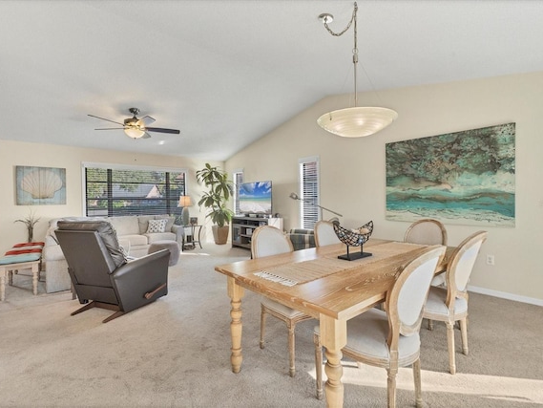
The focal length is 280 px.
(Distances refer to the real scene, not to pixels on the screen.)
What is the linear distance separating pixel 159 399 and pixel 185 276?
2.72 m

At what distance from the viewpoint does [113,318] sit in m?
2.77

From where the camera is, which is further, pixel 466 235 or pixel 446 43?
pixel 466 235

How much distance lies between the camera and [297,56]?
3.35 meters

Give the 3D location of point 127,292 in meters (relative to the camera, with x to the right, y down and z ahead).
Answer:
(-1.49, 0.91, 2.85)

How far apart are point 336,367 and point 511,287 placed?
128 inches

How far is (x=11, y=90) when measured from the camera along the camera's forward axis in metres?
3.78

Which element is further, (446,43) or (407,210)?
(407,210)

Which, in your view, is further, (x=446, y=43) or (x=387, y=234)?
(x=387, y=234)

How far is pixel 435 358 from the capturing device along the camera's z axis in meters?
2.08

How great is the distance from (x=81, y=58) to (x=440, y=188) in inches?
189

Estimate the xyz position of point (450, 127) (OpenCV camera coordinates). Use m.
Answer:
(2.34, -1.00, 3.66)

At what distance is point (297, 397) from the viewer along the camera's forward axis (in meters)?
1.69

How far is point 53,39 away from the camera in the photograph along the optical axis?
2.98m

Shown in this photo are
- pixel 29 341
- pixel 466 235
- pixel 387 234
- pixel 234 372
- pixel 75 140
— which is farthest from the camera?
pixel 75 140

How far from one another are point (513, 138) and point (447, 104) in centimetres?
86

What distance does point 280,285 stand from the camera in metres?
1.55

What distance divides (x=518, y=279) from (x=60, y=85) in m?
6.24

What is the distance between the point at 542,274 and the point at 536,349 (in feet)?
4.25

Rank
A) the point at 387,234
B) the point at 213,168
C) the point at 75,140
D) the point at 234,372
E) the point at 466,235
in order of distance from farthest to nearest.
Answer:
the point at 213,168
the point at 75,140
the point at 387,234
the point at 466,235
the point at 234,372

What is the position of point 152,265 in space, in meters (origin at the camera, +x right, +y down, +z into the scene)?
(-1.33, 0.68, 3.08)

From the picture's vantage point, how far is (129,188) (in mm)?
6675

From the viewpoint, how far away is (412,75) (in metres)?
3.57
